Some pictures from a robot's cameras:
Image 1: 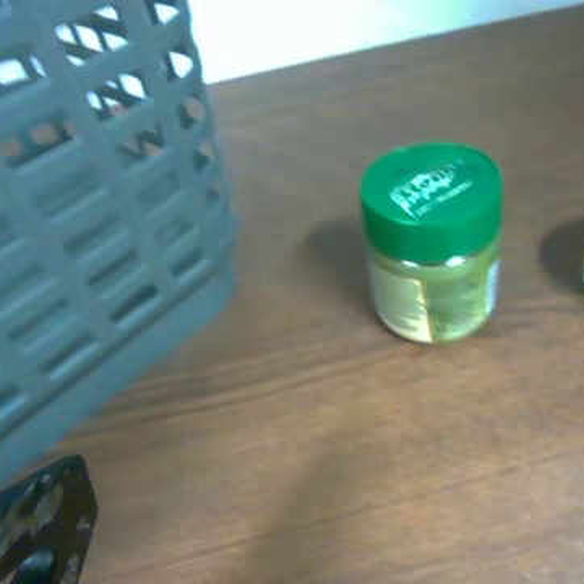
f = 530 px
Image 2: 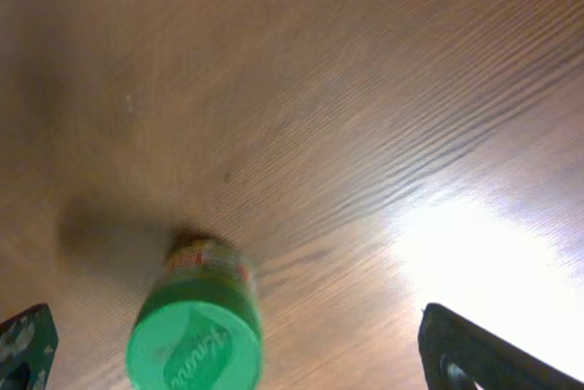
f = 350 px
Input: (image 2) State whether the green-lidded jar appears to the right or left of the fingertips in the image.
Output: left
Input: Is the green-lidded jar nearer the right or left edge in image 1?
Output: right
